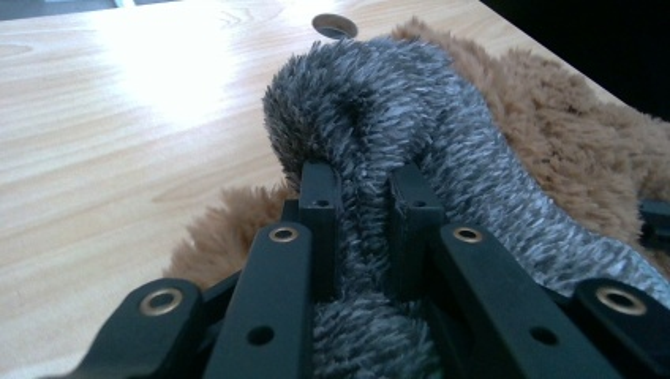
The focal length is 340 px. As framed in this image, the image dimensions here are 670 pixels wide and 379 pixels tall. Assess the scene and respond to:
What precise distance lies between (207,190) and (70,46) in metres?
0.178

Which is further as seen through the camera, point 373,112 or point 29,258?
point 29,258

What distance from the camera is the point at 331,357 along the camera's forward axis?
3.36 inches

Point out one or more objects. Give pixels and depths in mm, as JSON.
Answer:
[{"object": "grey fleece garment", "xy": [411, 142], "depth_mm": 104}]

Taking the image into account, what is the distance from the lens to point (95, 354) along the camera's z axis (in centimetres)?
5.0

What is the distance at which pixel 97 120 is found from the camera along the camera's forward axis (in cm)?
23.2

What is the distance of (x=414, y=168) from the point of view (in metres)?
0.101

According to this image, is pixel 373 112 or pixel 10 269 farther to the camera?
pixel 10 269

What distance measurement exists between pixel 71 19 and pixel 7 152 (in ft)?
0.483

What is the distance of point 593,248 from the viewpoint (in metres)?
0.091

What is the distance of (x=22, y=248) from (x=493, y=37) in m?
0.489

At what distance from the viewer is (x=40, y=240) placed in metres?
0.181

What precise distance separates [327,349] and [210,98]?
23.2 cm

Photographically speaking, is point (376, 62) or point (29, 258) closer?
point (376, 62)

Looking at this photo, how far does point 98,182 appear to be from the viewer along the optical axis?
0.677 ft

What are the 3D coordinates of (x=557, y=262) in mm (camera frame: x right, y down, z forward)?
(59, 19, 90)

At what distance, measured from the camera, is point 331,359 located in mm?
85

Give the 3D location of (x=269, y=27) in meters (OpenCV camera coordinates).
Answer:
(-0.065, -0.161, 0.339)
